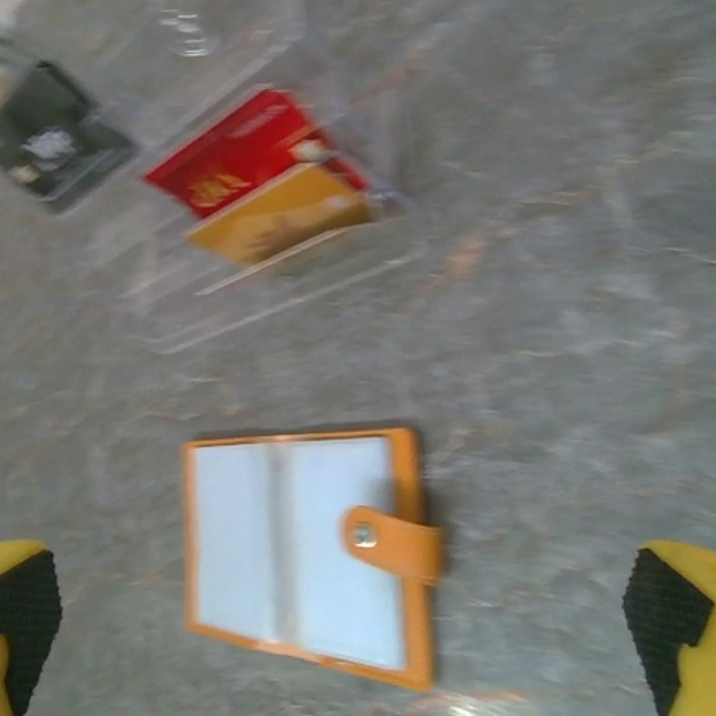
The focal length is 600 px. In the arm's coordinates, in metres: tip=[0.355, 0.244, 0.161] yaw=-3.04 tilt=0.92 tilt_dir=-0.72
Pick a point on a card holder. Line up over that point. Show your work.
Card holder: pixel (314, 558)
Where the gripper would land: (628, 501)
Gap right in the image ≈ -0.135 m
Gap up in the image ≈ -0.032 m
Image right, in the arm's axes = (cos(yaw), sin(yaw)) = (cos(-3.04), sin(-3.04)) = (-0.995, -0.101)
Image up, in the arm's axes = (-sin(yaw), cos(yaw)) = (0.101, -0.995)
Move = gap right · image right + gap up · image up = -0.135 · (-0.995, -0.101) + (-0.032) · (0.101, -0.995) = (0.131, 0.045) m
Target = tip + move = (0.355, 0.244) + (0.131, 0.045) = (0.486, 0.289) m
Length of the move = √(0.131² + 0.045²) = 0.139 m
Lined up already (within 0.02 m)? 0.139 ≥ 0.02, so no
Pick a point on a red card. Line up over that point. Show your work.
Red card: pixel (266, 135)
Where the gripper would land: (628, 501)
Gap right in the image ≈ -0.106 m
Gap up in the image ≈ 0.141 m
Image right, in the arm's axes = (cos(yaw), sin(yaw)) = (cos(-3.04), sin(-3.04)) = (-0.995, -0.101)
Image up, in the arm's axes = (-sin(yaw), cos(yaw)) = (0.101, -0.995)
Move = gap right · image right + gap up · image up = -0.106 · (-0.995, -0.101) + 0.141 · (0.101, -0.995) = (0.120, -0.130) m
Target = tip + move = (0.355, 0.244) + (0.120, -0.130) = (0.475, 0.114) m
Length of the move = √(0.120² + (-0.130)²) = 0.177 m
Lined up already (within 0.02 m)? 0.177 ≥ 0.02, so no
